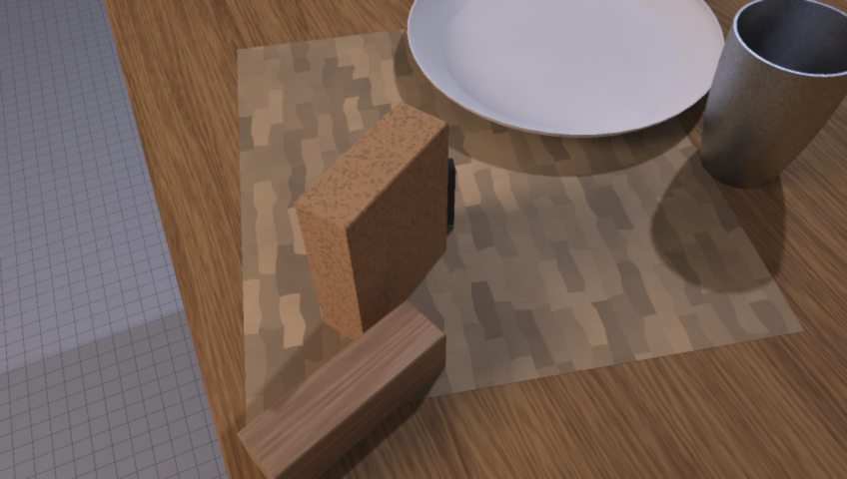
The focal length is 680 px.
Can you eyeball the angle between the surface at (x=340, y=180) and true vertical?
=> 90 degrees
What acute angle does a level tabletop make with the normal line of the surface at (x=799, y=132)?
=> 5 degrees
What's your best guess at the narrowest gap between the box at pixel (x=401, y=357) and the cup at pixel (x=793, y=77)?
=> 21.5 centimetres
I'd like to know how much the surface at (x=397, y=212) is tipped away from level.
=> 90 degrees
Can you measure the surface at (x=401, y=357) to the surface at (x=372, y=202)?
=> 8.1 centimetres
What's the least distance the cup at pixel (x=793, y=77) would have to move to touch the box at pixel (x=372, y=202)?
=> 17.3 centimetres
